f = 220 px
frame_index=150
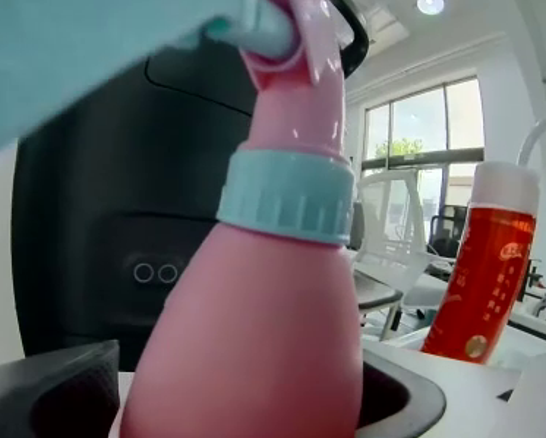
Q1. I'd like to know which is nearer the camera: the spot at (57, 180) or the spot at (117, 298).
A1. spot at (57, 180)

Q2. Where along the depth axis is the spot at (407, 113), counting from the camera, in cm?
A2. 532.9

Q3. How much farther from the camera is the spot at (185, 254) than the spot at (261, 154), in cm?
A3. 15.1

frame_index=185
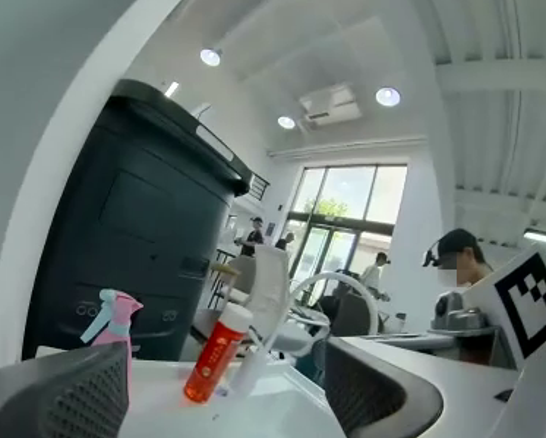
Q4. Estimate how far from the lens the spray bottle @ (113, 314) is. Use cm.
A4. 23.2

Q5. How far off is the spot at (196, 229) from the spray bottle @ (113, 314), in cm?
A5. 35.9

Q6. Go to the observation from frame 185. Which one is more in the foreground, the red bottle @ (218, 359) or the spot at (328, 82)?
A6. red bottle @ (218, 359)

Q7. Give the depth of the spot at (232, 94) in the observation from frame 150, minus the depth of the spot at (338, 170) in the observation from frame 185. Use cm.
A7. -657.1

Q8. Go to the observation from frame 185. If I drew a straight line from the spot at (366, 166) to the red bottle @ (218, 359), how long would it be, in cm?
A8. 673.4

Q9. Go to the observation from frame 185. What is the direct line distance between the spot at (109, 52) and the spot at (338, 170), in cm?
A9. 712.4

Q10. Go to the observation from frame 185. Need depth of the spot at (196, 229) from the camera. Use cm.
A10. 57.6

